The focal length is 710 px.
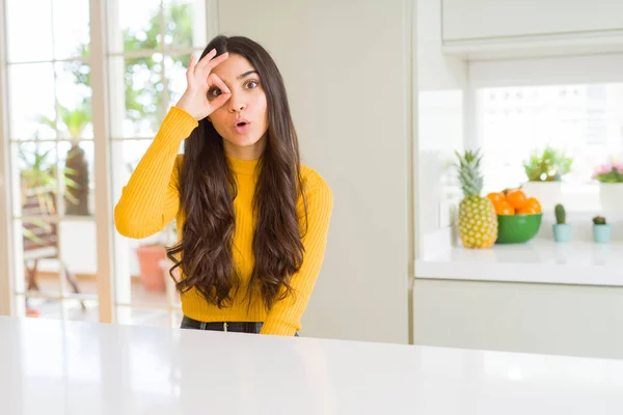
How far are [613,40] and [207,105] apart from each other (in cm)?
149

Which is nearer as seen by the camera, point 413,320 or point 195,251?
point 195,251

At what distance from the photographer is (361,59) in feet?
7.65

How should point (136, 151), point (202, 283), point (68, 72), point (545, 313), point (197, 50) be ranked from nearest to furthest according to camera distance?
point (202, 283) < point (545, 313) < point (197, 50) < point (136, 151) < point (68, 72)

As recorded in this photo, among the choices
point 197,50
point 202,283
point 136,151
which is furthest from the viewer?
point 136,151

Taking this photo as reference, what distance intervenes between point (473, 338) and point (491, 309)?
115mm

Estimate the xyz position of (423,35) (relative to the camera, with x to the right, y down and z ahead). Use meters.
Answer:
(0.37, -0.57, 2.34)

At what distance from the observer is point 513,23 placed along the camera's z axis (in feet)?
8.00

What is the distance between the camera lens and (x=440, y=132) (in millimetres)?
2627

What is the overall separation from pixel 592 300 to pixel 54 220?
2.24m

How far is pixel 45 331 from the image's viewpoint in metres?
1.19

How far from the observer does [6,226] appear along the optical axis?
3.07 metres

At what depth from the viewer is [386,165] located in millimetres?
2336

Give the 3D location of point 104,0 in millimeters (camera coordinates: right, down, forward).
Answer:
(-814, -814, 2795)

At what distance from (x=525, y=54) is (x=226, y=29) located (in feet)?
4.02

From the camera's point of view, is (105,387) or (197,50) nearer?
(105,387)

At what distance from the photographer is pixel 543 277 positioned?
224 cm

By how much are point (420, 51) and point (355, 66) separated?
21 cm

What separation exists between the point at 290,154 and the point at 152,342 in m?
0.71

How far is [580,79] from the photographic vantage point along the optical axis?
9.51 feet

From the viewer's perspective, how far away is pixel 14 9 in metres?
5.44

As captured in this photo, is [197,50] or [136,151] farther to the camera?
[136,151]

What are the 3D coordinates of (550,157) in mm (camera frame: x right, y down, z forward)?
(991, -208, 2943)
